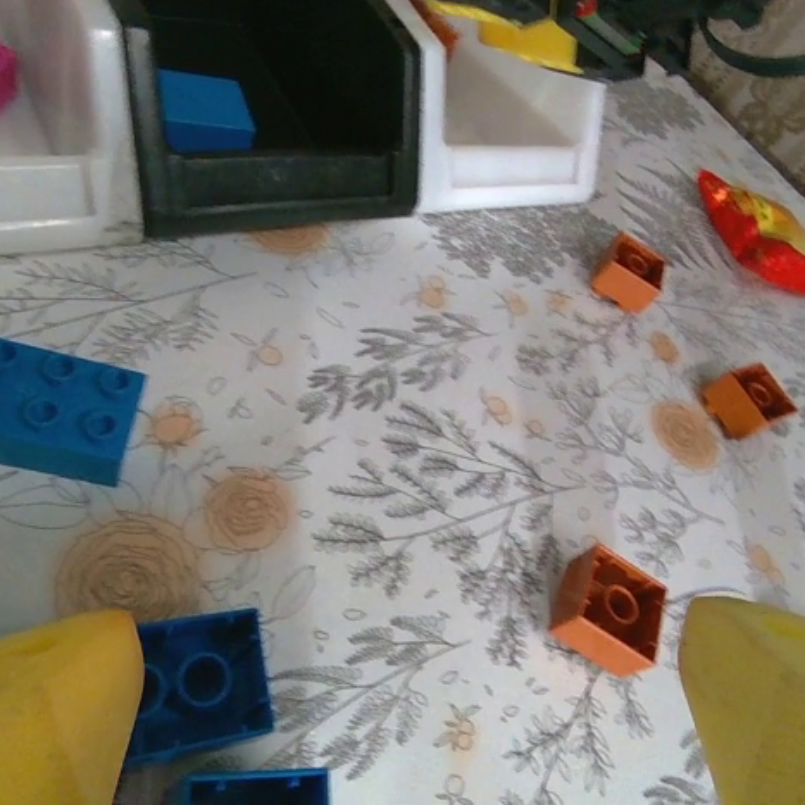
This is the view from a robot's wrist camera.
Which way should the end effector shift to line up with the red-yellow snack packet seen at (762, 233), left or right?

Right, that's it.

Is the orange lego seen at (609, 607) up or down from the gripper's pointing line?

To aim directly at the orange lego seen at (609, 607), the end effector must shift, in its own frame, down.

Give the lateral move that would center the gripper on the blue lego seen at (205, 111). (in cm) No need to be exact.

Around 8 centimetres left.

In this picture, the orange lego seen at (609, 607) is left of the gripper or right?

Easy: right.

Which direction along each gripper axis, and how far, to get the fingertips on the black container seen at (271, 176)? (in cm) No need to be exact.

It's 5 centimetres left, 3 centimetres up and 20 centimetres forward.

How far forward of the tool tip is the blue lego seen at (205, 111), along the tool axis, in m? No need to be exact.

That'd be 0.22 metres.

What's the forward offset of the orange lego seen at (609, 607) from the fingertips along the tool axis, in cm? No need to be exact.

Roughly 10 centimetres ahead of the tips.

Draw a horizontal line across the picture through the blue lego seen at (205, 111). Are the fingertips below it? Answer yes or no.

Yes.

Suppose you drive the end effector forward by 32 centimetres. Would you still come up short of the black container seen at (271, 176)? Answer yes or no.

no

